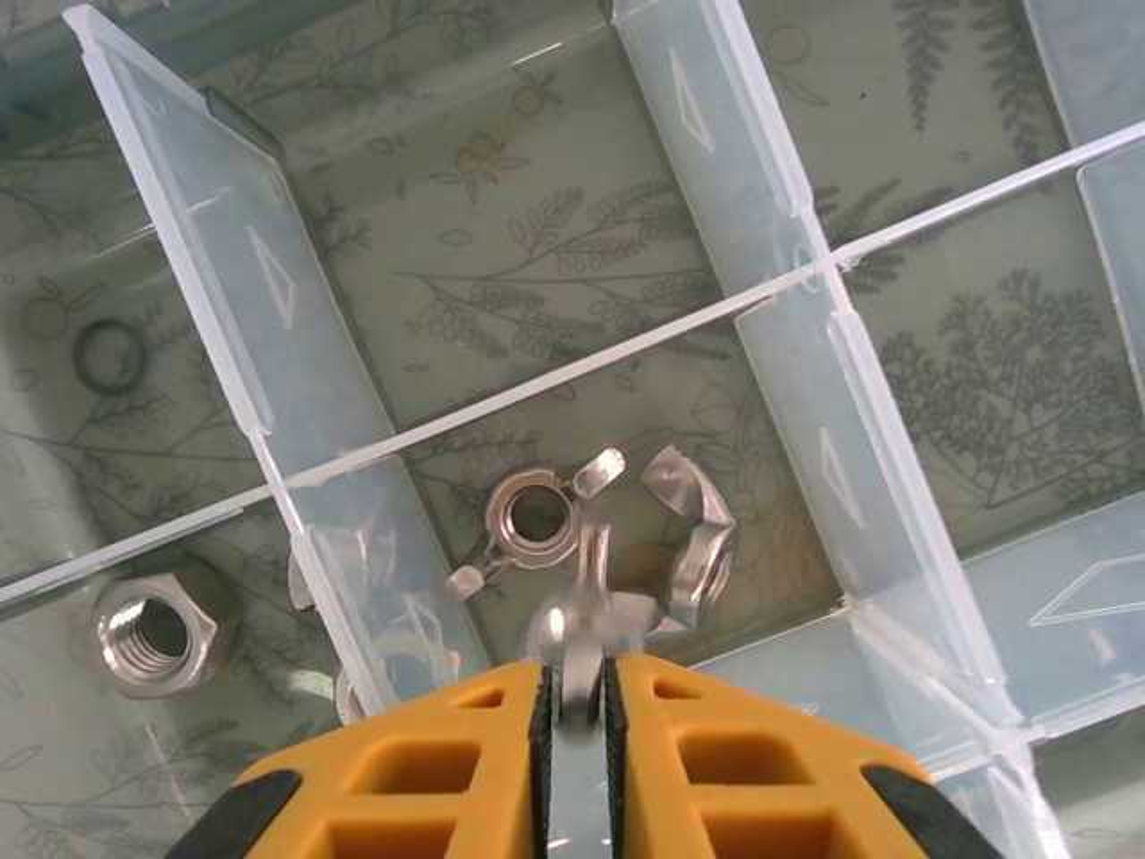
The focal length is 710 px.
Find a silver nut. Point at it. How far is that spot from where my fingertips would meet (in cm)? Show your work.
Where the fingertips would meet: pixel (579, 692), depth ≈ 9.3 cm
Silver nut: pixel (165, 627), depth ≈ 14.0 cm
Ahead = object depth − fingertip depth = 14.0 − 9.3 = 4.7 cm
Right of the fingertips ≈ -8.2 cm
Down from the fingertips ≈ 0.5 cm
Straight-line distance = √(ahead² + right² + down²) = √(4.7² + (-8.2)² + 0.5²) = 9.5 cm
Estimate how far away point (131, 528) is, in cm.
14.7
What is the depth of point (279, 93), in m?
0.140
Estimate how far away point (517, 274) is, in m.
0.142
